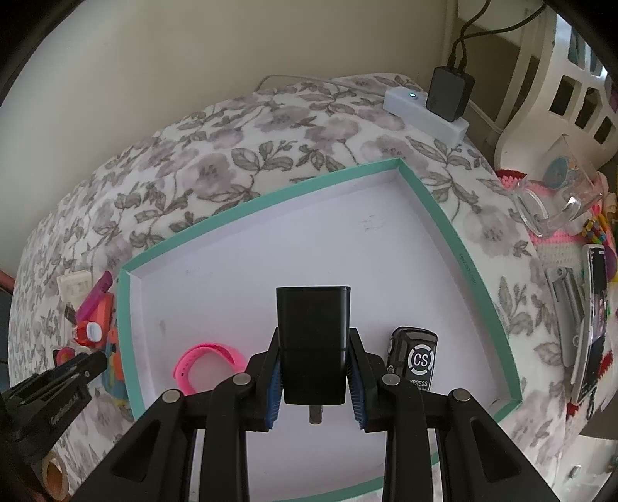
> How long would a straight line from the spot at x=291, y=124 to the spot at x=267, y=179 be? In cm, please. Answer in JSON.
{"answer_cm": 10.1}
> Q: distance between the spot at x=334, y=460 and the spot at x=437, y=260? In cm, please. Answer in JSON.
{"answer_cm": 17.8}
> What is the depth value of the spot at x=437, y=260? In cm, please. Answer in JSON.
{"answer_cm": 18.0}
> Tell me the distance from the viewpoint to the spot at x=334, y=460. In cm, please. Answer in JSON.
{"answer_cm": 13.3}
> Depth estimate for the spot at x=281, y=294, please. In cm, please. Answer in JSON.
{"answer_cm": 9.3}
